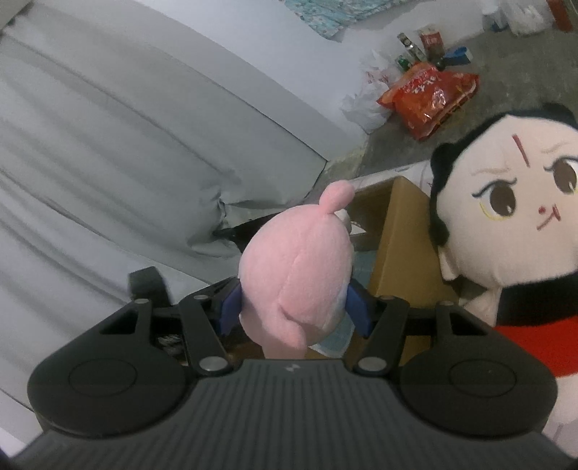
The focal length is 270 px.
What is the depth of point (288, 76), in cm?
133.2
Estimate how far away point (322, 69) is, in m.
1.387
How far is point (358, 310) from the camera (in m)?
0.110
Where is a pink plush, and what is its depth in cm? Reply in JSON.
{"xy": [296, 274], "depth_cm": 11.9}
